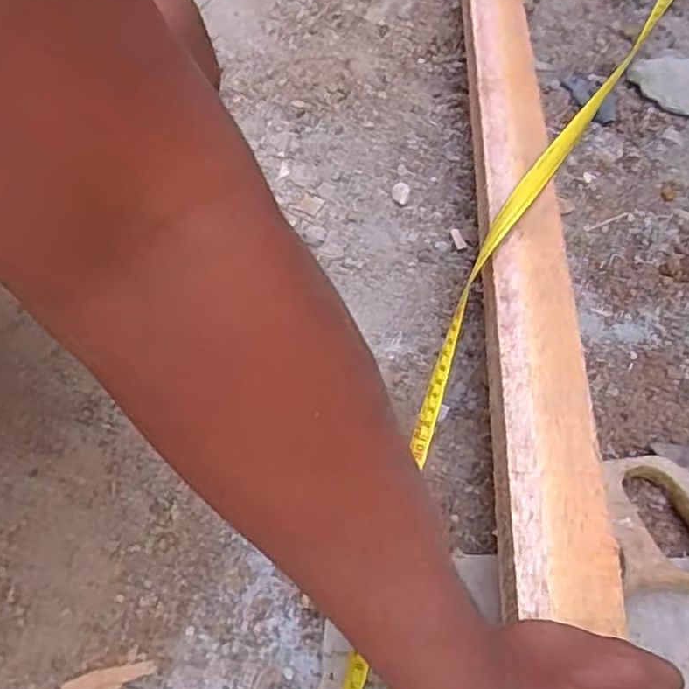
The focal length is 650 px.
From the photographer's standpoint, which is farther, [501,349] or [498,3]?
[498,3]

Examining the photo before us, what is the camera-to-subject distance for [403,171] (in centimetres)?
61.6

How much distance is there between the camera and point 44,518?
0.466 m

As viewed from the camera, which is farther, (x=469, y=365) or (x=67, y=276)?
(x=469, y=365)

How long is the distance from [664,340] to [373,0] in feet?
1.761

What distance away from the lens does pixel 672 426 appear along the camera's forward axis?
0.477m

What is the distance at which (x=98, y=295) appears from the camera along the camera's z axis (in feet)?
0.542

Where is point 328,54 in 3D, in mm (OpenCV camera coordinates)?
(-18, -325, 709)

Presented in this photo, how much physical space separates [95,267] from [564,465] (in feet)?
0.979

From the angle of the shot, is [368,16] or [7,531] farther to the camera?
[368,16]

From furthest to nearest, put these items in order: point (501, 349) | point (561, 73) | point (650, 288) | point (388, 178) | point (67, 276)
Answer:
point (561, 73) > point (388, 178) > point (650, 288) > point (501, 349) > point (67, 276)

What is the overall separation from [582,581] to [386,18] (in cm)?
64.9

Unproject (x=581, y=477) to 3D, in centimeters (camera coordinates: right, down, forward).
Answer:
(13.6, 7.6, 36.9)

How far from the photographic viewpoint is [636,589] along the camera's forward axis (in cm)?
40.0

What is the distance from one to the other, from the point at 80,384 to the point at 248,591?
209 mm

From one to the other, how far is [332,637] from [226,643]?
6.7cm

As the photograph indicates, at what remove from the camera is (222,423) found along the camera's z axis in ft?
0.611

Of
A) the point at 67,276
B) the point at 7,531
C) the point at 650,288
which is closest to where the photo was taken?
the point at 67,276

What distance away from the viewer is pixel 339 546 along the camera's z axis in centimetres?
21.9

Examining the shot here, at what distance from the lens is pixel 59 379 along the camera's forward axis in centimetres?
52.0

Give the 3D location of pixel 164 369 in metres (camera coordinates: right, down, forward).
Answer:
(-0.048, 0.006, 0.178)

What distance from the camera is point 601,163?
0.625 meters

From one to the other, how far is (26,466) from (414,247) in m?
0.348
